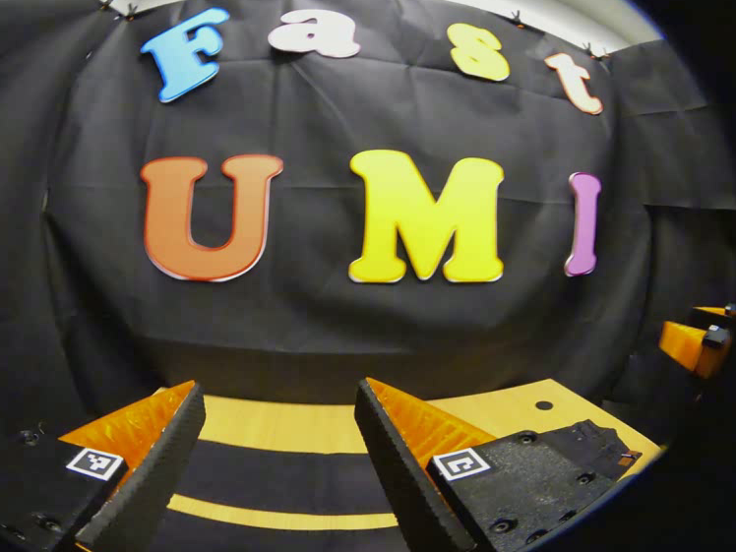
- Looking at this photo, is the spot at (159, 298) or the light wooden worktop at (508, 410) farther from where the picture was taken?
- the light wooden worktop at (508, 410)
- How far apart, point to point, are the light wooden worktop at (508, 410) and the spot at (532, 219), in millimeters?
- 505 mm
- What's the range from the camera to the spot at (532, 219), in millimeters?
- 657 mm
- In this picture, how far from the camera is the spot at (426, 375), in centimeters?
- 68.3 cm
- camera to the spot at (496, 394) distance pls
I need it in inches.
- 29.4 in
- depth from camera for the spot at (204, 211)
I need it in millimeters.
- 556 mm
